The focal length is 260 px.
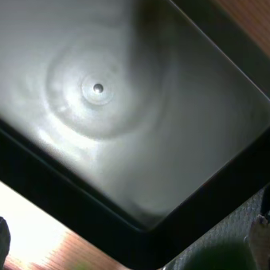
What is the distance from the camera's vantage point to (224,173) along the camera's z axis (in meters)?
0.225

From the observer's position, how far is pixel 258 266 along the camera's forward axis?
3.55 inches

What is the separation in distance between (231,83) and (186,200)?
0.109 meters

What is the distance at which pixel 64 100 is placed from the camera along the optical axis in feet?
0.702

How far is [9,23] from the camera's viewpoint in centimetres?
19.6

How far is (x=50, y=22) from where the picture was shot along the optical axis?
0.194m

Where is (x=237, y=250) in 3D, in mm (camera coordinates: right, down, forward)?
(101, 115, 256)

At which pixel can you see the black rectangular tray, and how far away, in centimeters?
(96, 114), 21.7 centimeters

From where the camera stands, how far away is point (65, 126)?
0.727 feet

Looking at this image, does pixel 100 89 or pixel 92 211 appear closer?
pixel 100 89

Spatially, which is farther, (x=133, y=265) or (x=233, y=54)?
(x=133, y=265)

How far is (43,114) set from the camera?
0.718 ft

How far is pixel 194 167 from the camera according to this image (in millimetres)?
229

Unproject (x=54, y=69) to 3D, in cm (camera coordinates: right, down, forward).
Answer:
(-6.4, -5.2, 20.6)

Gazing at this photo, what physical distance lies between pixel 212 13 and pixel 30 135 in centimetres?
17.3

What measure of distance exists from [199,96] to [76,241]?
0.620 feet

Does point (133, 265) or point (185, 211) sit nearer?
point (133, 265)

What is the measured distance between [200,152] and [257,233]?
5.31 inches
